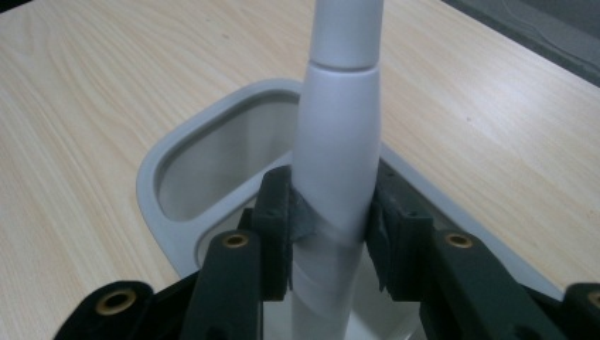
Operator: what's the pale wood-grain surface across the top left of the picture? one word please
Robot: table
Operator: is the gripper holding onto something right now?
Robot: yes, it is
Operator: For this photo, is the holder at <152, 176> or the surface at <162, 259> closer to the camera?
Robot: the holder at <152, 176>
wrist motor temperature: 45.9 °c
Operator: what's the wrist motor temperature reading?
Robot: the wrist motor is at 45.9 °c.
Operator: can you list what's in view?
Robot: black gripper jaws, pale stick-like object, grey divided holder, wood-grain table
